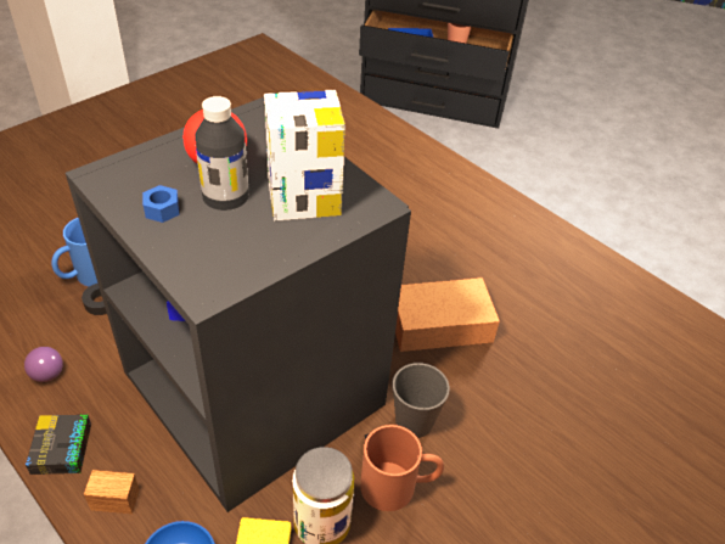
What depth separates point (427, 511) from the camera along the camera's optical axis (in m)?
1.048

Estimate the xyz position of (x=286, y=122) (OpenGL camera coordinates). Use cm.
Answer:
(-8.1, 15.8, -77.5)

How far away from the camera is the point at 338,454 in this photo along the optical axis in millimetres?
943

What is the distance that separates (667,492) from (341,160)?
2.344 feet

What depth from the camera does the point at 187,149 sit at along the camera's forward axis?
2.905ft

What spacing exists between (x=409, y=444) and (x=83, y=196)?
0.550m

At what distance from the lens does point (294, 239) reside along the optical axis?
837 millimetres

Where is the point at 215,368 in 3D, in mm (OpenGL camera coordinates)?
(-162, -107, -807)

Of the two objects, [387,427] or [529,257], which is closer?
[387,427]

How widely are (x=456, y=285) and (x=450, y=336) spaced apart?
0.099 m

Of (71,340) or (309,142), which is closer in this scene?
(309,142)

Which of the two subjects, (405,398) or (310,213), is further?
(405,398)

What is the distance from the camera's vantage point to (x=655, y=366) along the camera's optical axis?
1259 mm

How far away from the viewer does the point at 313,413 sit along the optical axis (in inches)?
40.31

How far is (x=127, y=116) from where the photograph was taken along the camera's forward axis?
1.701 m

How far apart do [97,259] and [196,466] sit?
33.1 centimetres

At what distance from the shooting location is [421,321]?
4.025ft

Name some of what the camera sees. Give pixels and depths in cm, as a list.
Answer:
- block [112,492]: 99.3 cm
- cup [419,393]: 115.1 cm
- box [445,315]: 124.0 cm
